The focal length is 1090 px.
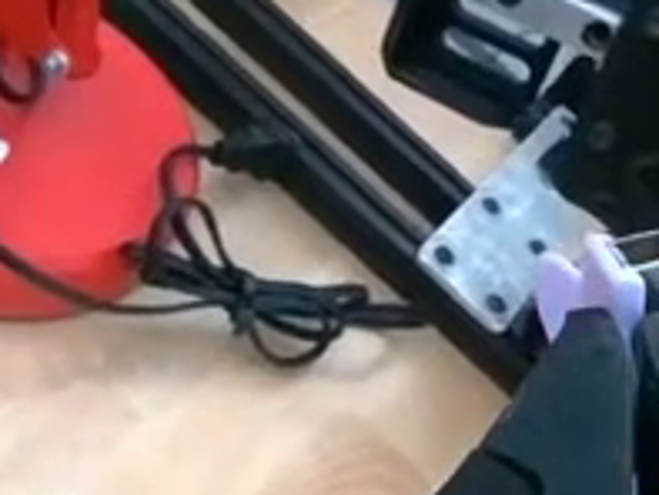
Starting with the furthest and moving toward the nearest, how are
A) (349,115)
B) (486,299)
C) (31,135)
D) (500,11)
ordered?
1. (349,115)
2. (486,299)
3. (31,135)
4. (500,11)

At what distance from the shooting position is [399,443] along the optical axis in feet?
1.386

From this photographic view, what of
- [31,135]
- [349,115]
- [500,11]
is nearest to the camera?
[500,11]

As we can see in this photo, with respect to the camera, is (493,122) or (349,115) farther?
(349,115)

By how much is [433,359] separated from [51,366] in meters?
0.156

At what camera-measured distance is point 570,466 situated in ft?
0.236

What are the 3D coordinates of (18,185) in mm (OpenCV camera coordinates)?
(-99, -21, 375)

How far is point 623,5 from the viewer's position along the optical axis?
20.8 cm

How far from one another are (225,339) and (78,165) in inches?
3.23

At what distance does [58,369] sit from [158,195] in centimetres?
6.9

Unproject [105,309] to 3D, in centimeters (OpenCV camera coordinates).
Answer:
(-7.1, 1.9, 37.5)

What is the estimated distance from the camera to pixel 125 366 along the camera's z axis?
0.388 m

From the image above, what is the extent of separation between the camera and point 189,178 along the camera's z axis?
0.414 m

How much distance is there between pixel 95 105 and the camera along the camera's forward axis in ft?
1.353

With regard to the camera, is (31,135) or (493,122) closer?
(493,122)

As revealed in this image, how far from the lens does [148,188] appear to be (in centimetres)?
40.2

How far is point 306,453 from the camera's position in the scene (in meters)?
0.401

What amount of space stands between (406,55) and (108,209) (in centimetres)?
18.4

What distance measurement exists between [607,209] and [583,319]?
11.1 centimetres

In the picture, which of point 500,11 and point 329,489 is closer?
point 500,11

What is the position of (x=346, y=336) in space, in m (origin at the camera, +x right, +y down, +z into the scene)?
(0.009, 0.035, 0.445)

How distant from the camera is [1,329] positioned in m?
0.376
